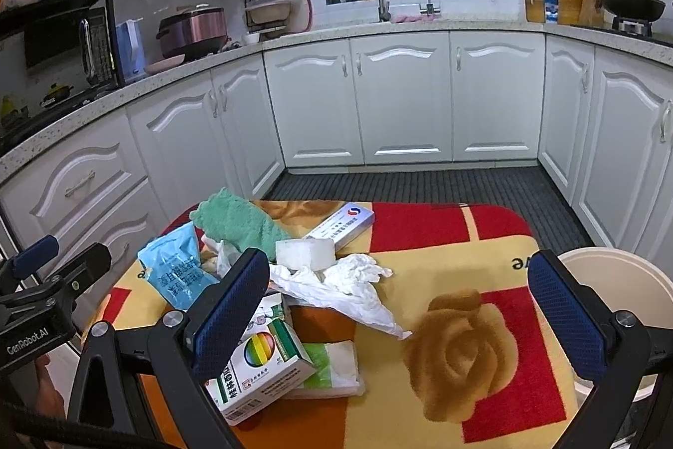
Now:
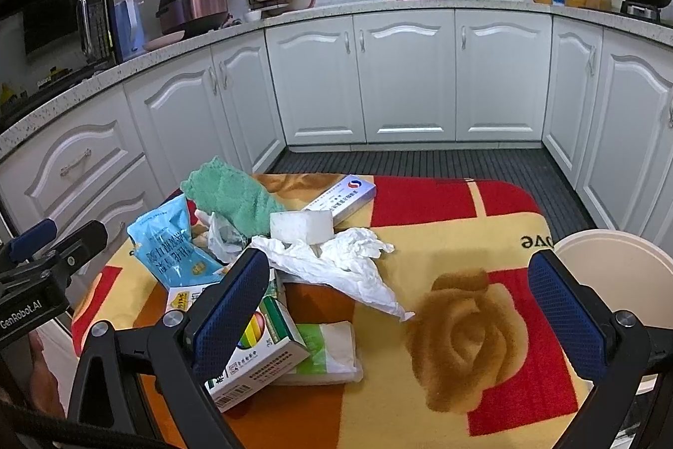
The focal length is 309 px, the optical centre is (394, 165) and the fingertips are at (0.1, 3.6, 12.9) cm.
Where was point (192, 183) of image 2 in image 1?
[201, 213]
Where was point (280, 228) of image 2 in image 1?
[285, 255]
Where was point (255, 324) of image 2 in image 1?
[265, 343]
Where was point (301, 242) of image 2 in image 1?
[305, 268]
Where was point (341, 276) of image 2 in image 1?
[343, 300]
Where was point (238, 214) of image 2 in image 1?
[245, 242]
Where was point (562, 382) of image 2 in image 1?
[552, 392]
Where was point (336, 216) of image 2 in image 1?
[337, 242]
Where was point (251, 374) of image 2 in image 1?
[263, 390]
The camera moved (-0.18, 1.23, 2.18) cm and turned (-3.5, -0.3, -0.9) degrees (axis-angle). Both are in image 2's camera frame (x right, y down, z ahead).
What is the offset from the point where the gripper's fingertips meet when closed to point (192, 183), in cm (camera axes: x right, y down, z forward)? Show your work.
Same point in image 1: (201, 213)
Lens distortion: too large to triangulate
Estimated depth ≈ 26.3 cm
Right of the camera ≈ -20.3 cm
Down from the camera ≈ 1.9 cm
From the fingertips = (right, down, depth) − fingertips = (-20.3, 1.9, 26.3) − (0.1, 3.6, 12.9) = (-20.4, -1.7, 13.4) cm
Between the fingers? no
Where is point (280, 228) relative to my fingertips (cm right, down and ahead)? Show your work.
Same point in image 1: (285, 255)
Lens distortion: small
Corrected for the turn = (285, 255) rotated by (3.5, 0.3, 0.9) degrees = (287, 233)
Disparity in x = 287 − 280 = 7 px, too small to triangulate
Estimated depth ≈ 28.2 cm
Right of the camera ≈ -11.1 cm
Down from the camera ≈ 6.1 cm
From the fingertips = (right, down, depth) − fingertips = (-11.1, 6.1, 28.2) − (0.1, 3.6, 12.9) = (-11.2, 2.5, 15.3) cm
Between the fingers? no
